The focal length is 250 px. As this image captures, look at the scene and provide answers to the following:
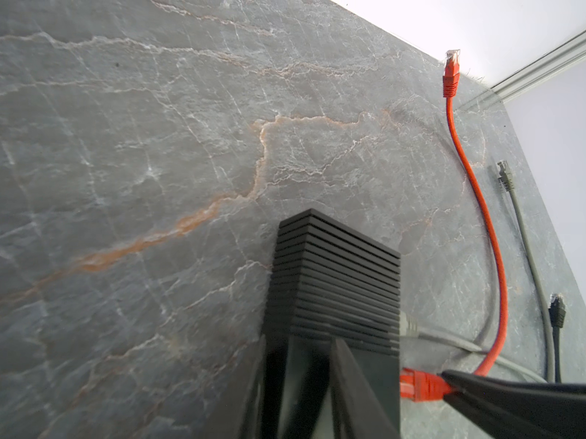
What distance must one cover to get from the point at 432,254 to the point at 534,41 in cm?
51.7

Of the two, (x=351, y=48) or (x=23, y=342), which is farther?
(x=351, y=48)

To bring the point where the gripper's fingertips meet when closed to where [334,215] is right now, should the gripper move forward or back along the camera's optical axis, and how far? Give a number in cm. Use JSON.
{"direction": "forward", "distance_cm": 6.5}

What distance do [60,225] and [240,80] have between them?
0.361ft

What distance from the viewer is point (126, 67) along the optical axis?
4.37 inches

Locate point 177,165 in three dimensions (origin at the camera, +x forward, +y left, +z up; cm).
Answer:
(11.2, 5.3, 2.3)

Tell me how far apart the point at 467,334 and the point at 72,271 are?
0.868 feet

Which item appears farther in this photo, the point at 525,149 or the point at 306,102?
the point at 525,149

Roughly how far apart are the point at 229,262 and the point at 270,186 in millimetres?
46

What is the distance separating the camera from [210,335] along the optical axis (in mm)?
103

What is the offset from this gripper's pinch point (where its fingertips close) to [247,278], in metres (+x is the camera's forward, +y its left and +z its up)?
(0.022, 0.021, 0.023)

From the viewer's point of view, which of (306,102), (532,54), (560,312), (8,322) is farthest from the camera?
(532,54)

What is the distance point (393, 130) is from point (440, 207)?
8.4 cm

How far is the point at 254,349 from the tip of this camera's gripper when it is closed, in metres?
0.02

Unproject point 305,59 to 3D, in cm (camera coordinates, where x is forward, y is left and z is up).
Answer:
(18.3, -0.9, 11.2)

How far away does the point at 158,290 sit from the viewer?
0.317 feet

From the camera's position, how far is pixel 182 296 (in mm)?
101

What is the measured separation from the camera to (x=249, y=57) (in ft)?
0.50

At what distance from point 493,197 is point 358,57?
10.12 inches

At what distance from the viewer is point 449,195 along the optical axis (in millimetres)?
258

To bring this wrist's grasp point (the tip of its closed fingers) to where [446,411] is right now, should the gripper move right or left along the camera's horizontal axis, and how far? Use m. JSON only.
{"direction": "right", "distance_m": 0.105}

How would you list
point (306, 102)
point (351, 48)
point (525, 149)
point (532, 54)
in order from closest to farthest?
point (306, 102) < point (351, 48) < point (532, 54) < point (525, 149)

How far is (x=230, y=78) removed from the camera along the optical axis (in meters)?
0.14

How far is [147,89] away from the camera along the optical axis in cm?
11.4

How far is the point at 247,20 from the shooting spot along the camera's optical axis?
161 mm

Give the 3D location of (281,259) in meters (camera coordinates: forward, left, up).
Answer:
(0.118, 0.005, -0.018)

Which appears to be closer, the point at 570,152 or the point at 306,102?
the point at 306,102
